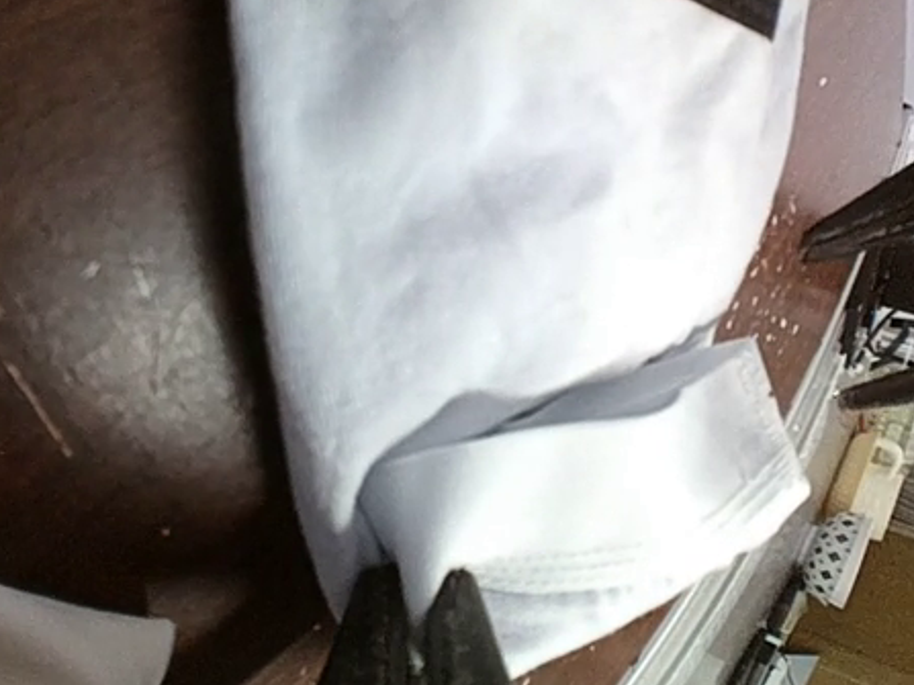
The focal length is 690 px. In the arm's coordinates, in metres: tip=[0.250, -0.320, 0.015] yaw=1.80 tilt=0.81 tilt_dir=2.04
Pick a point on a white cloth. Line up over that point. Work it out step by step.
White cloth: pixel (516, 150)
Where the gripper would land: (374, 569)
Offset right in the image ≈ 0.012 m
Offset up in the image ≈ 0.064 m
Image right, in the arm's axes = (cos(yaw), sin(yaw)) = (cos(1.80), sin(1.80)) = (-0.227, 0.974)
Image up, in the arm's axes = (-sin(yaw), cos(yaw)) = (-0.974, -0.227)
Move = offset right × image right + offset up × image up = 0.012 × (-0.227, 0.974) + 0.064 × (-0.974, -0.227) = (-0.065, -0.003) m
Target = tip + move = (0.250, -0.320) + (-0.065, -0.003) = (0.185, -0.323) m
Length of the move = √((-0.065)² + (-0.003)²) = 0.065 m
Lined up to begin with (within 0.02 m)? 0.065 ≥ 0.02, so no
